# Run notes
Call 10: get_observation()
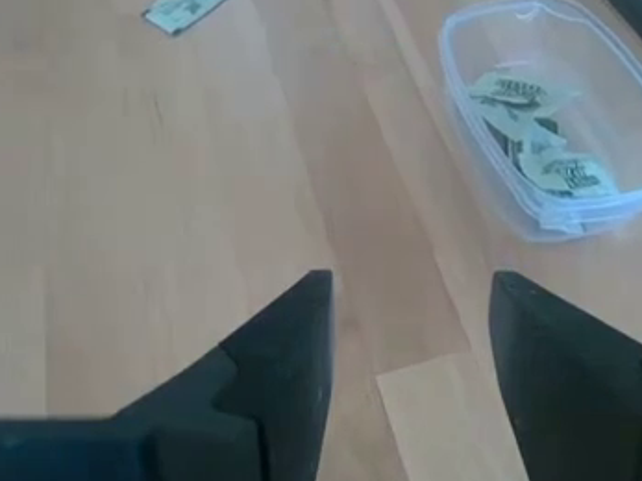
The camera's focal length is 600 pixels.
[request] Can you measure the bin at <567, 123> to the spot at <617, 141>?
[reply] 1.1 inches
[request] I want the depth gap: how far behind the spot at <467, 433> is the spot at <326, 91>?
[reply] 4.3 inches
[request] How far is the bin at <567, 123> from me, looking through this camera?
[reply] 13.0 inches
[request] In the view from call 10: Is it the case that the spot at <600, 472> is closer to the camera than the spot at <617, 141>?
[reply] yes
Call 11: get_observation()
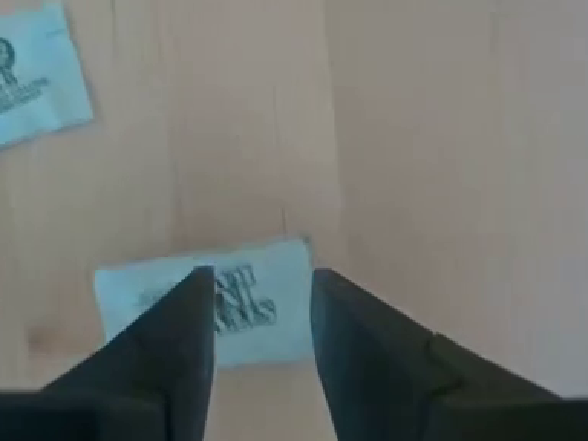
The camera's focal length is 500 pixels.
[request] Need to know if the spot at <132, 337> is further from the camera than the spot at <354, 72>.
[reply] no
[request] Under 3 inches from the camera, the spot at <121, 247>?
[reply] no
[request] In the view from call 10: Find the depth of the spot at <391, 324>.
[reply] 10.9 inches
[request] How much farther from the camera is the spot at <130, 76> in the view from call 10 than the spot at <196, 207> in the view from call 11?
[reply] 9.2 inches
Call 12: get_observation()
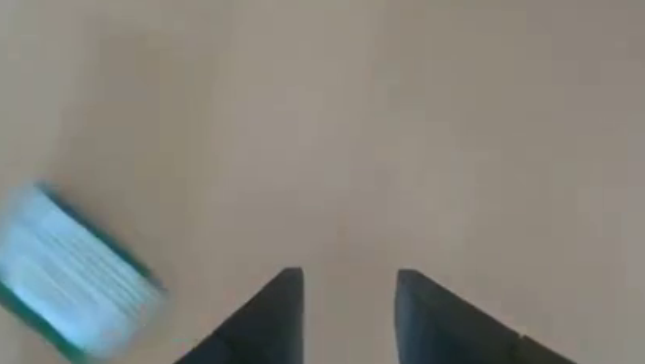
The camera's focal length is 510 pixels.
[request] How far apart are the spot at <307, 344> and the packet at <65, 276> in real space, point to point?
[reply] 3.2 inches
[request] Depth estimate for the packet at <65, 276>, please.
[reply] 6.1 inches
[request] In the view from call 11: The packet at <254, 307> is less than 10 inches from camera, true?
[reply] yes
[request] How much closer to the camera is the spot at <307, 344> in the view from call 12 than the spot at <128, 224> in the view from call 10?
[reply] 5.7 inches
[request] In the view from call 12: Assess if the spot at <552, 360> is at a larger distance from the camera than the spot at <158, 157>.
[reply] no
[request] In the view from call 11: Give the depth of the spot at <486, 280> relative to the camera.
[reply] 5.9 inches
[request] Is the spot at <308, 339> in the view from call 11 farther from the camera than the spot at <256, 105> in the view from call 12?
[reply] no
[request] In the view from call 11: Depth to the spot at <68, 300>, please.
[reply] 5.1 inches
